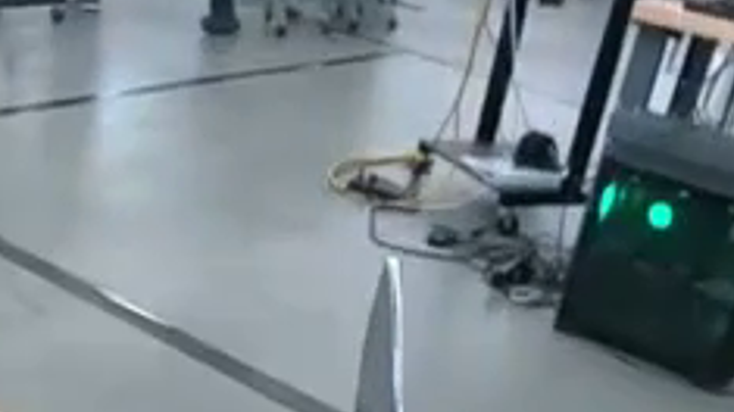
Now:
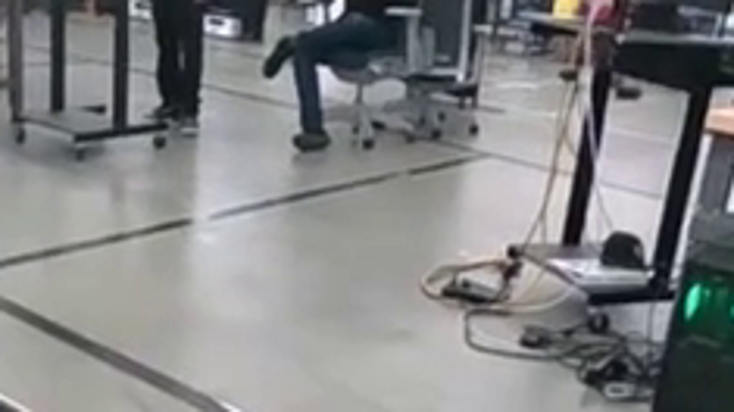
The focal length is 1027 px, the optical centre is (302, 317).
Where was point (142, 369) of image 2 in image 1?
[18, 253]
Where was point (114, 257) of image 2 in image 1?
[1, 132]
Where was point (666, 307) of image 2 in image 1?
[578, 210]
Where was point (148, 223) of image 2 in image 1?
[41, 99]
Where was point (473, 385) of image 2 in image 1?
[375, 283]
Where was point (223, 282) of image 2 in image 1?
[118, 165]
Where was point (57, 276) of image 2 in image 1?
out of view
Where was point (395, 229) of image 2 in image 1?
[304, 121]
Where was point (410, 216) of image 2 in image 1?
[320, 108]
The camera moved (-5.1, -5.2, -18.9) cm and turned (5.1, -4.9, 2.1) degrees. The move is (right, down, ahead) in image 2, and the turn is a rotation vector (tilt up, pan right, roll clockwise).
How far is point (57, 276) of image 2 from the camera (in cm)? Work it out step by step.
In image 1: out of view, so can't triangulate
Depth by eye ≈ 344.7 cm
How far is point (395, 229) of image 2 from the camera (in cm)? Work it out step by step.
In image 1: (304, 121)
Lens distortion: small
Corrected for the turn = (304, 121) rotated by (-5.1, 4.9, -2.1) degrees = (386, 212)
Parallax in y = 212 - 229 = -17 px
Pixels from centre = 212 - 317 = -105 px
Depth = (focal length · move down - pixels from centre · move ahead) / parallax = (1027 · (-5.2) - (-105) · (-18.9)) / (-17) = (-5340.4 - 1984.5) / (-17) = -7324.9 / (-17) = 430.9 cm
